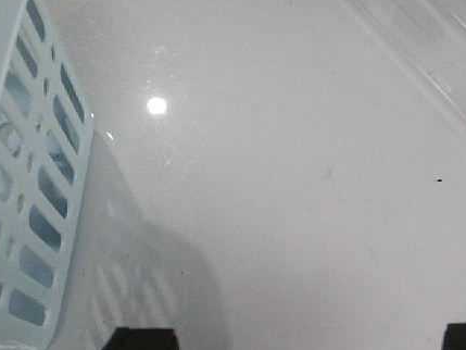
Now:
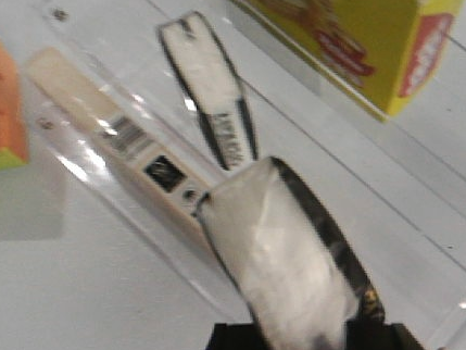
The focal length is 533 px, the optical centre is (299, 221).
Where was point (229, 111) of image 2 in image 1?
out of view
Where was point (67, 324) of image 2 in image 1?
[225, 5]
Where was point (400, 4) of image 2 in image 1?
out of view
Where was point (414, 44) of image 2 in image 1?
out of view
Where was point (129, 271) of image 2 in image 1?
out of view
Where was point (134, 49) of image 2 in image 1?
out of view
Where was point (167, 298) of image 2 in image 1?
[321, 0]
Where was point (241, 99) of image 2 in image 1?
out of view
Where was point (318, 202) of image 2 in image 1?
out of view
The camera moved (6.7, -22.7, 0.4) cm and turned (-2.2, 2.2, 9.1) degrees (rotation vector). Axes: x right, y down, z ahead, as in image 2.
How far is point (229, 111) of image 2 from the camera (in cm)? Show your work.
Match in image 1: out of view, so can't triangulate
Depth ≈ 26.2 cm
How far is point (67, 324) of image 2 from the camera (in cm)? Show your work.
Match in image 1: (225, 5)
Lens distortion: small
With the camera's turn undone = (225, 5) rotated by (2.2, -2.2, -9.1) degrees = (167, -4)
Disparity in y = -4 − 324 = -328 px
Pixels from centre = -4 − 221 = -225 px
Depth = (focal length × move down − pixels from centre × move ahead) / disparity = (533 × (-22.7) − (-225) × 0.4) / (-328) = (-12099.1 − (-90)) / (-328) = -12009.1 / (-328) = 36.6 cm
